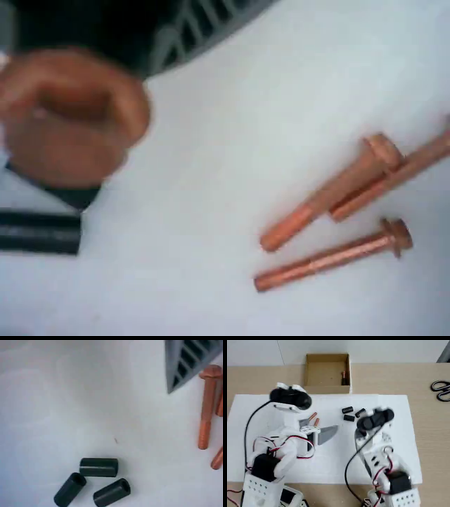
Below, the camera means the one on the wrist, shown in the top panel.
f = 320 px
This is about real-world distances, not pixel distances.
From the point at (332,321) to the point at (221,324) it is 77 mm.
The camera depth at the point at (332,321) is 219 mm.
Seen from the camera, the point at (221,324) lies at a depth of 221 mm.
